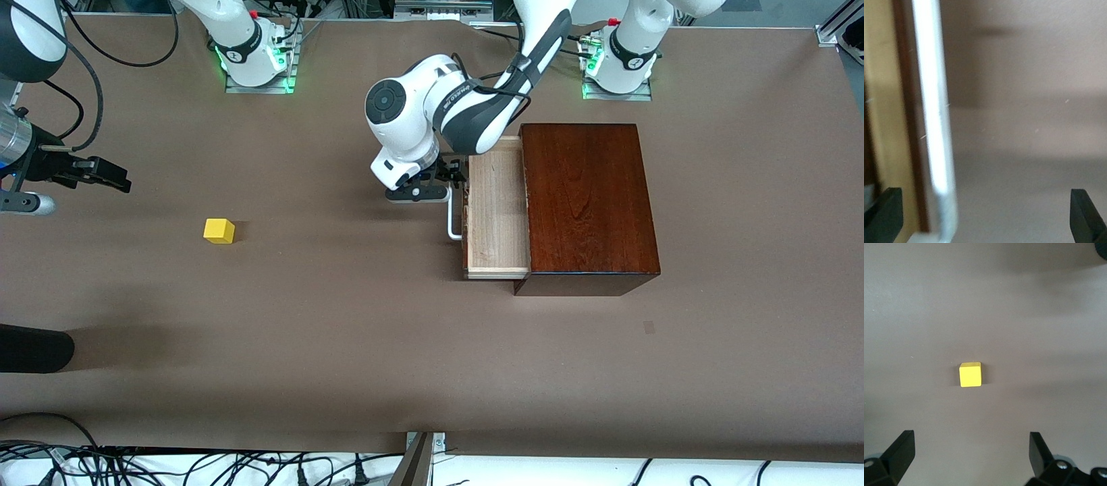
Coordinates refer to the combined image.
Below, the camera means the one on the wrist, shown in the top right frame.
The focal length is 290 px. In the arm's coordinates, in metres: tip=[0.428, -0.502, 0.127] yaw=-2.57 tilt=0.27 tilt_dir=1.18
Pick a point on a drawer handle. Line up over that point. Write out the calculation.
Drawer handle: pixel (934, 108)
Where the gripper would land: (1024, 118)
Offset right in the picture ≈ -0.024 m
Offset up in the picture ≈ 0.056 m
Picture right, in the arm's axes = (cos(yaw), sin(yaw)) = (cos(-2.57), sin(-2.57)) = (-0.841, -0.541)
Picture up, in the arm's axes = (-sin(yaw), cos(yaw)) = (0.541, -0.841)
Move = offset right × picture right + offset up × picture up = -0.024 × (-0.841, -0.541) + 0.056 × (0.541, -0.841) = (0.050, -0.034) m
Target = tip + move = (0.428, -0.502) + (0.050, -0.034) = (0.478, -0.536) m
Distance to move = √(0.050² + (-0.034)²) = 0.060 m
Already lined up (within 0.02 m)? 0.060 ≥ 0.02, so no
